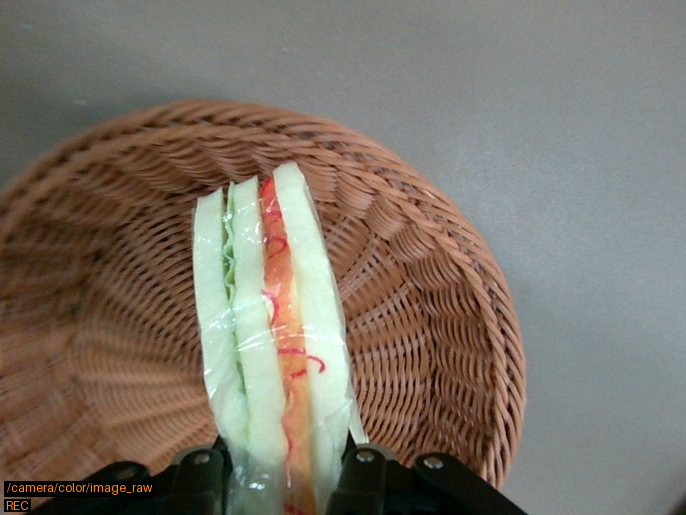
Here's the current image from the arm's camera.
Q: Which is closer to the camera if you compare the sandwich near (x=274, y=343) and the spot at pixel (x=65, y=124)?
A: sandwich near (x=274, y=343)
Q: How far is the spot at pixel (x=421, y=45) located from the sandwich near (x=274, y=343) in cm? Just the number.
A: 17.9
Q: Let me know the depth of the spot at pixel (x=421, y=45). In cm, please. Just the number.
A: 22.0
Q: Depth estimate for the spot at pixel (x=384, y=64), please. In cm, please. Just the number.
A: 22.1
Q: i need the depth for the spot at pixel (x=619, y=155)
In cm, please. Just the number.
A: 23.5
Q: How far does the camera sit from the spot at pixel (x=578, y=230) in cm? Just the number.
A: 24.4
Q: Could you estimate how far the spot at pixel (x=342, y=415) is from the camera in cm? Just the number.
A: 12.5
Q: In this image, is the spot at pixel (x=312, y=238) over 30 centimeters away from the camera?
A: no
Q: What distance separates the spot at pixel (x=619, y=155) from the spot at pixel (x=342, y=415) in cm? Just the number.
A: 21.9
